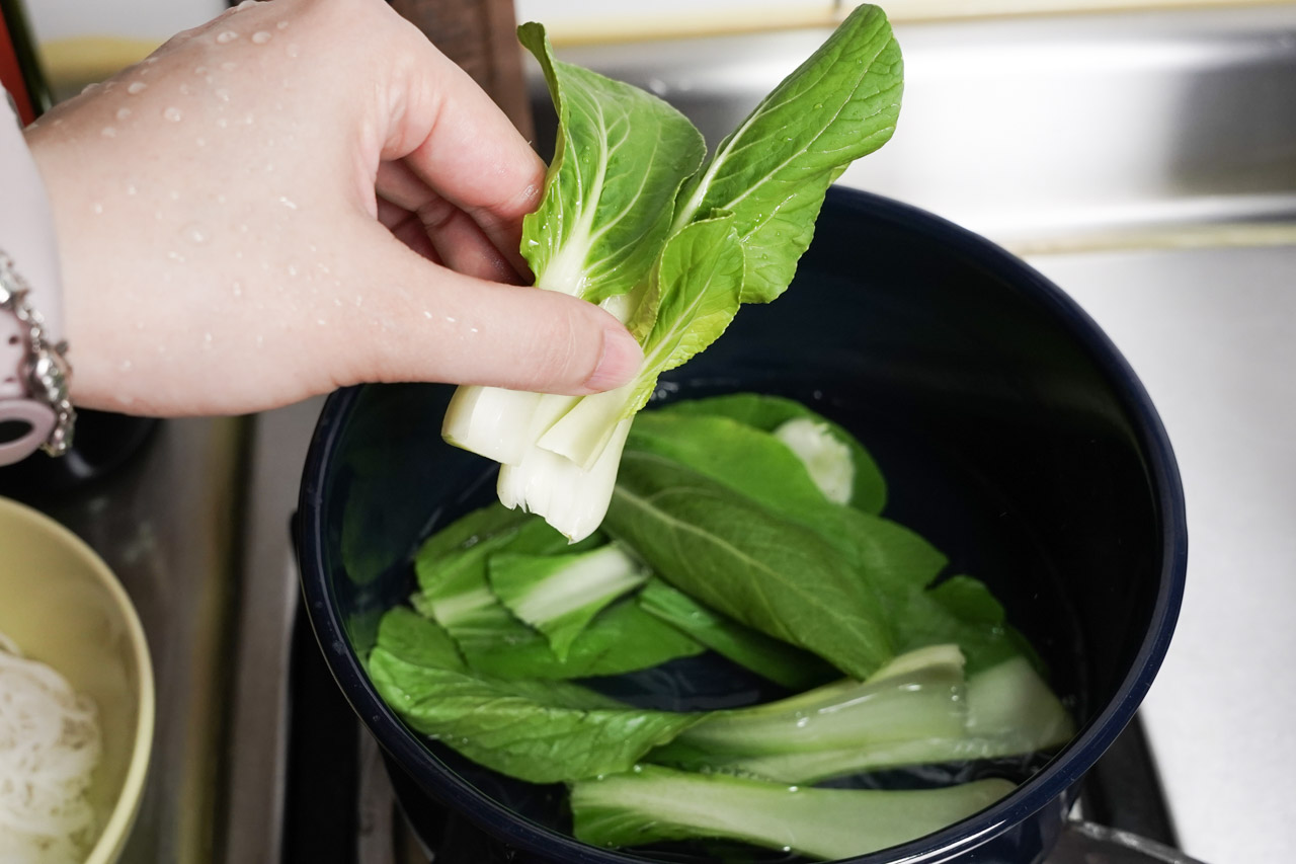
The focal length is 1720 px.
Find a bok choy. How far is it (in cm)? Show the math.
Location: (669, 243)
Edge pixels: (502, 499), (867, 5)
Span in pixels = sqrt((867 - 502)**2 + (499 - 5)**2) = 614 px
True span ~ 12.0 cm
Depth = focal length * true span / span in pixels = 1720 * 12.0 / 614 = 33.6 cm
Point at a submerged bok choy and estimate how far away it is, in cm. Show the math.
Location: (709, 637)
Edge pixels: (388, 611), (1061, 705)
Span in pixels = sqrt((1061 - 388)**2 + (705 - 611)**2) = 680 px
True span ~ 14.1 cm
Depth = focal length * true span / span in pixels = 1720 * 14.1 / 680 = 35.7 cm
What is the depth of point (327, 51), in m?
0.300
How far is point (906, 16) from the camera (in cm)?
48.1
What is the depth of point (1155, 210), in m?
0.501
